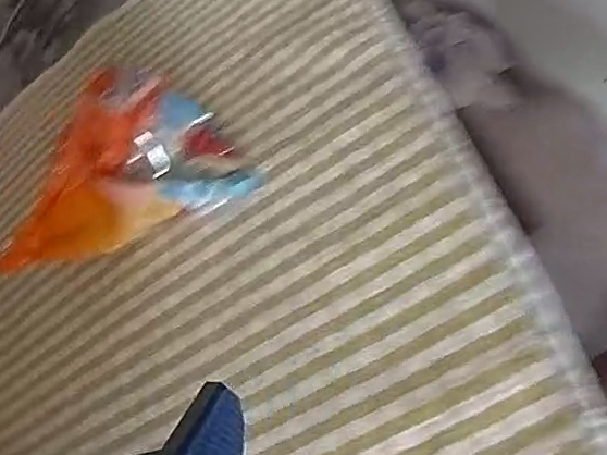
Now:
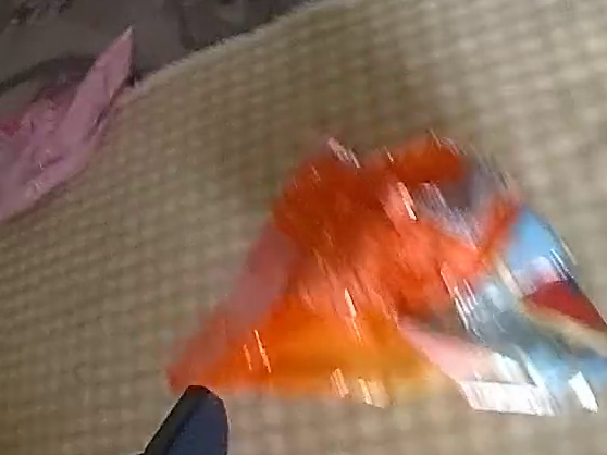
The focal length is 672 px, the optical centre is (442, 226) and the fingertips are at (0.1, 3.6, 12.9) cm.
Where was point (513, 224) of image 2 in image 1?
[159, 101]
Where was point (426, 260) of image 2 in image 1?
[100, 136]
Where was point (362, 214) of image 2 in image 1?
[76, 126]
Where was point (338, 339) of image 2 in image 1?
[72, 210]
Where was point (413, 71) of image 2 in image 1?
[154, 45]
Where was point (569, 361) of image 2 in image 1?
[217, 185]
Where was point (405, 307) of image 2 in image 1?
[96, 172]
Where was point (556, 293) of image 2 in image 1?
[198, 141]
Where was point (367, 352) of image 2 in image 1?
[93, 214]
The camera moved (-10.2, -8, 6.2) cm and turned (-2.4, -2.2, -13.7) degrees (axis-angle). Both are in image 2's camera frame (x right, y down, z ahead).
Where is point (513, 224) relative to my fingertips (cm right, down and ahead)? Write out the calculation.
In image 1: (159, 101)
Lens distortion: too large to triangulate
Depth by eye ≈ 17.3 cm
Right of the camera = (x - centre x) * depth / focal length = (513 - 442) * 17.3 / 672 = 1.8 cm
Down from the camera = (y - centre y) * depth / focal length = (224 - 226) * 17.3 / 672 = -0.1 cm
Offset = (right, down, depth) - fingertips = (1.8, -0.1, 17.3) - (0.1, 3.6, 12.9) = (1.7, -3.7, 4.4) cm
Between the fingers? no
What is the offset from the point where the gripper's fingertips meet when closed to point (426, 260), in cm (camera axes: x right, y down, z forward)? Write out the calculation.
In image 1: (100, 136)
Lens distortion: too large to triangulate
Depth by eye ≈ 16.4 cm
Right of the camera = (x - centre x) * depth / focal length = (426 - 442) * 16.4 / 672 = -0.4 cm
Down from the camera = (y - centre y) * depth / focal length = (260 - 226) * 16.4 / 672 = 0.8 cm
Offset = (right, down, depth) - fingertips = (-0.4, 0.8, 16.4) - (0.1, 3.6, 12.9) = (-0.5, -2.8, 3.5) cm
Between the fingers? no
